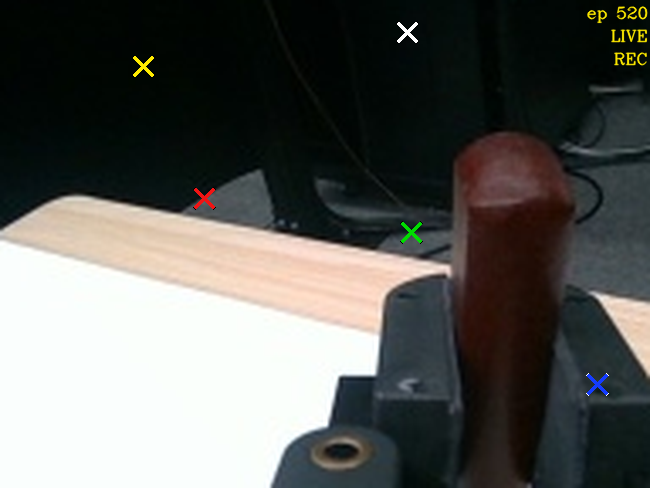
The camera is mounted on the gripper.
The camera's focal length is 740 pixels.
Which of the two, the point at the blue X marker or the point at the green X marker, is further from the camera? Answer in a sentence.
The point at the green X marker sits farther back.
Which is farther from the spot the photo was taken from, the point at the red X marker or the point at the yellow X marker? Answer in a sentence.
The point at the red X marker is more distant.
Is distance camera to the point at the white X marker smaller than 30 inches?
No.
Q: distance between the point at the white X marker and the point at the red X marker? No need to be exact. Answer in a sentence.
They're about 23 inches apart.
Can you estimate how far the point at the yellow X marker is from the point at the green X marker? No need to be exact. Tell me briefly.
About 26 inches, straight-line.
